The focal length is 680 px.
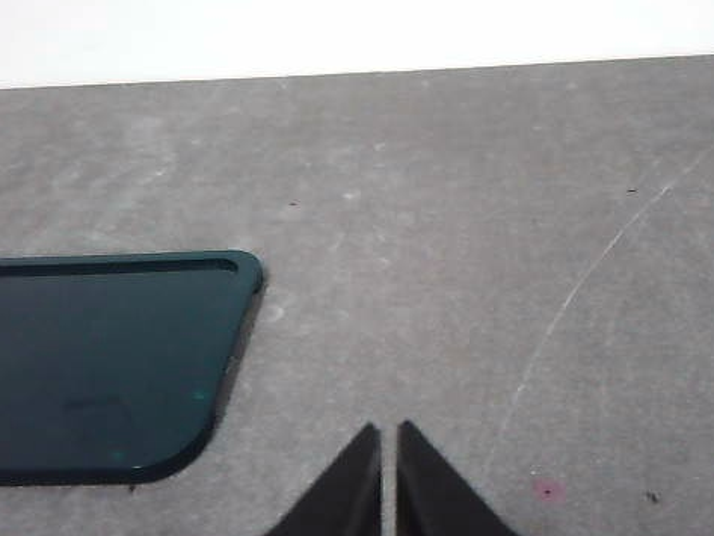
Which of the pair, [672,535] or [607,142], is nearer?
[672,535]

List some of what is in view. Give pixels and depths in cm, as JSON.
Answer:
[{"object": "tray", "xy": [58, 366], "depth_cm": 33.0}]

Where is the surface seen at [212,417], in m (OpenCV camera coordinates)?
(-0.061, 0.063, 0.289)

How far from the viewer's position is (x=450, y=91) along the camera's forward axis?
63.5cm

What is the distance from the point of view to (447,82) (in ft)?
2.158

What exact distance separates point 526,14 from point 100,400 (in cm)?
53.4

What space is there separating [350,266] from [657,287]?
0.165 meters

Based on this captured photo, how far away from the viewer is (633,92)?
0.598m

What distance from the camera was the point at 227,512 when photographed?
253 mm

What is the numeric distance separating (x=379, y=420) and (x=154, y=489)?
0.303 ft

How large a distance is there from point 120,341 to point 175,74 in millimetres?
439

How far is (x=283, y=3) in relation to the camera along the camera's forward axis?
66.3 cm

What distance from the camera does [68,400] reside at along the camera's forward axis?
0.307 metres

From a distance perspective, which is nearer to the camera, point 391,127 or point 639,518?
point 639,518

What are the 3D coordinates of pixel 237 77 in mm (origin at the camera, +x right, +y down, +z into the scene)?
(-122, -195, 710)

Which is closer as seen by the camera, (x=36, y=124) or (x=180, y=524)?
(x=180, y=524)

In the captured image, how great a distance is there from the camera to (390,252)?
0.399 m

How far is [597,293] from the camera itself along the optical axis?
34.9 centimetres
